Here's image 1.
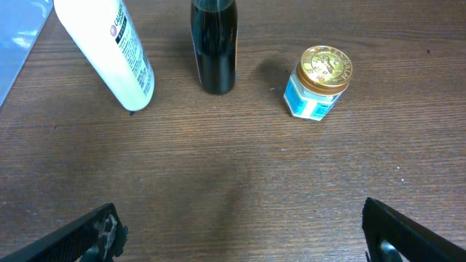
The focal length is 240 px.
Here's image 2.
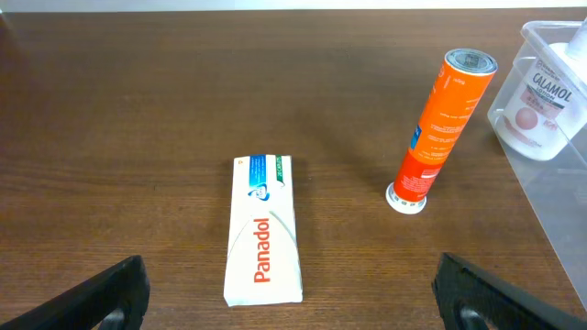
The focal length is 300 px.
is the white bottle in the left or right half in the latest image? right
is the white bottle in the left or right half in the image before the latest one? left
